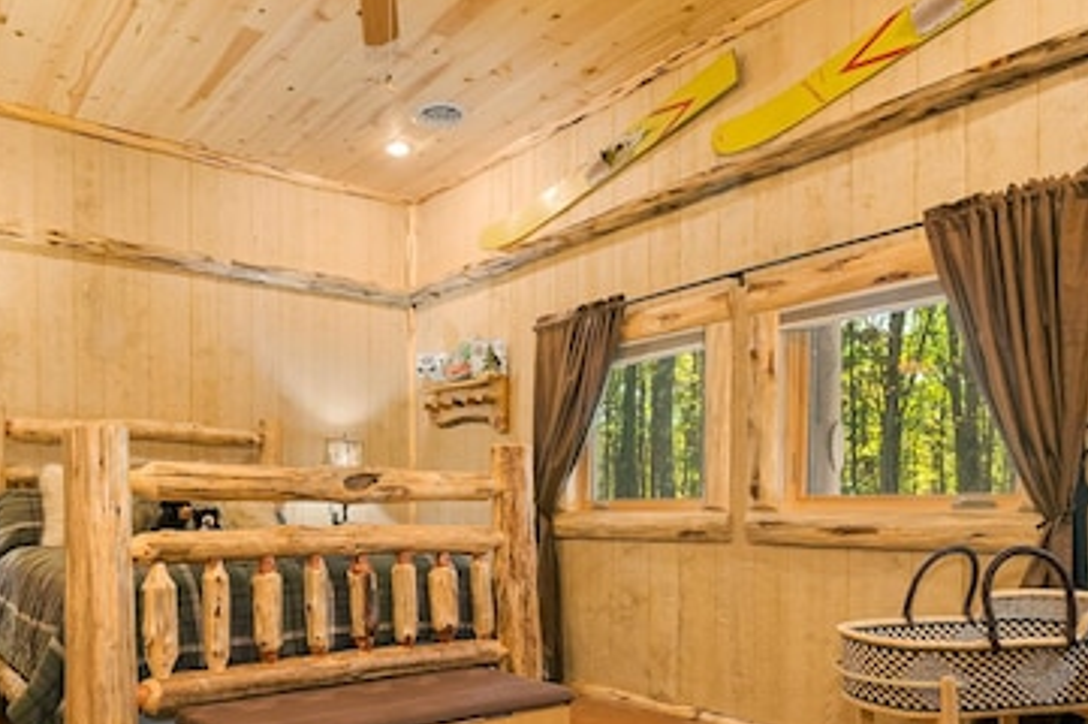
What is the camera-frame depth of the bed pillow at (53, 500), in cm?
376.4
